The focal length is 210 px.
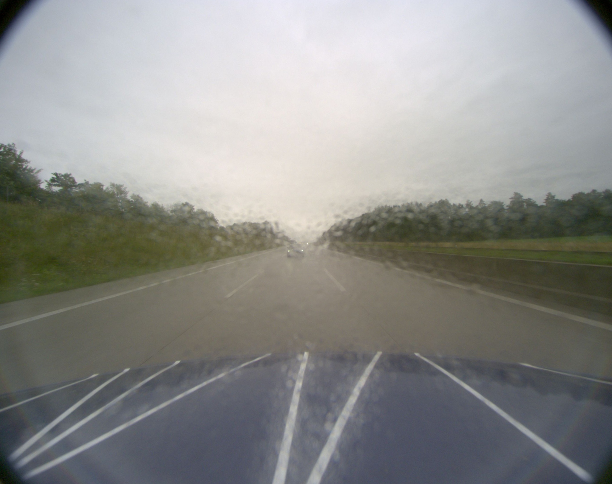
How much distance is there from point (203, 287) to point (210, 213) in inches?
2126

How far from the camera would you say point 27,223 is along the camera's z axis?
14.7 meters

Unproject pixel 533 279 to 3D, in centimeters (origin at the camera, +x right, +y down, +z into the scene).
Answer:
(556, 87, 526)

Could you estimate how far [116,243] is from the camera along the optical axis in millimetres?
18435

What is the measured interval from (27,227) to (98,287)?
11307mm

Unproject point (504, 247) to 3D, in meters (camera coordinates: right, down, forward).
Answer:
(28.46, 0.37, 31.04)

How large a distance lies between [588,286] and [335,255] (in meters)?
19.9

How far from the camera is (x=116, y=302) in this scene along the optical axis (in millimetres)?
6685

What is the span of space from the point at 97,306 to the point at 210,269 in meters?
8.77

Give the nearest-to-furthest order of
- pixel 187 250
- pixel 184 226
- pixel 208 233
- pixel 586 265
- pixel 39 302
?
pixel 586 265 < pixel 39 302 < pixel 187 250 < pixel 184 226 < pixel 208 233

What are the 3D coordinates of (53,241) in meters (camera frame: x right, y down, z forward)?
(-16.87, -0.20, 14.30)

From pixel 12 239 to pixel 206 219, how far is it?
42.2m

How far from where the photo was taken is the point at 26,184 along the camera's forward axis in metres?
19.3

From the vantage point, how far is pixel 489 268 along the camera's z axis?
660cm

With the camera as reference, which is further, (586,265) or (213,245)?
(213,245)

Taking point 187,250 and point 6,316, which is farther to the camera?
point 187,250

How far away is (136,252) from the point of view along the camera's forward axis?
19083 millimetres

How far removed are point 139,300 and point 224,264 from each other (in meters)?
11.3

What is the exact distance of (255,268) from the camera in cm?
1460

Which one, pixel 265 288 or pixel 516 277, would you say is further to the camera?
pixel 265 288

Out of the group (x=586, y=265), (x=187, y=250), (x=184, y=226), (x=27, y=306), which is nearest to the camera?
(x=586, y=265)

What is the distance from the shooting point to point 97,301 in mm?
6894

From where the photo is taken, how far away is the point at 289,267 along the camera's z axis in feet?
46.6
